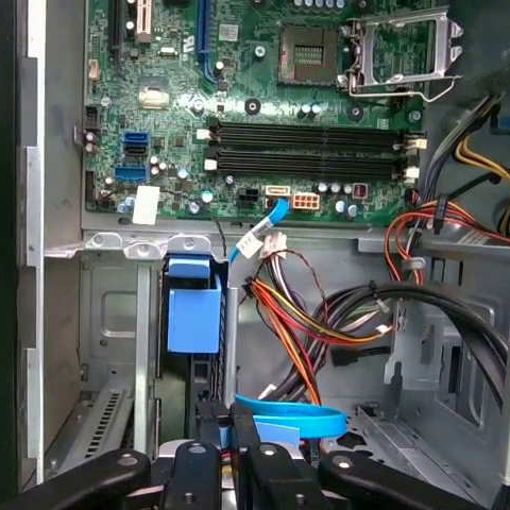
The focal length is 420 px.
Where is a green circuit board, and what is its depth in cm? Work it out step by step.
Pixel: (152, 87)
Edge pixels: (85, 104), (422, 113)
Span in the image = √((422 − 85)² + (113 − 104)²) = 337 px
Actual span ≈ 24.0 cm
Depth = focal length × actual span / span in the image = 420 × 24.0 / 337 = 29.9 cm
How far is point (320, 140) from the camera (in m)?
0.297
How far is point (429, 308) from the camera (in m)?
0.271
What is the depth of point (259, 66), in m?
0.298
